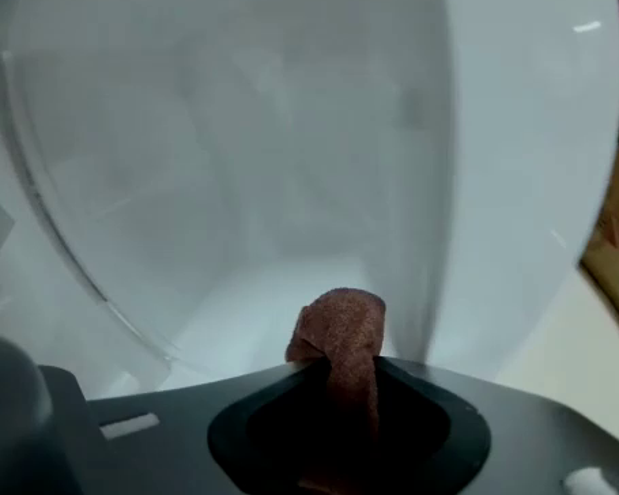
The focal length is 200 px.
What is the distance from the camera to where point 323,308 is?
10.5cm

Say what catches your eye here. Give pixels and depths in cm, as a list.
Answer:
- reddish-brown cloth (343, 321): 9.7 cm

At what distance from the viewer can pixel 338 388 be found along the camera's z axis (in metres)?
0.087

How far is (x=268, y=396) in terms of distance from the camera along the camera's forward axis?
0.063 meters

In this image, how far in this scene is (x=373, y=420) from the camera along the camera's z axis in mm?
79

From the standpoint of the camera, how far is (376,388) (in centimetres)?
8.2

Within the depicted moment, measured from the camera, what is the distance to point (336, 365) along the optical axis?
9.0cm

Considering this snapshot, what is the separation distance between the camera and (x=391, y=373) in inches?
2.87

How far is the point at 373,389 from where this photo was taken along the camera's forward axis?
0.269ft
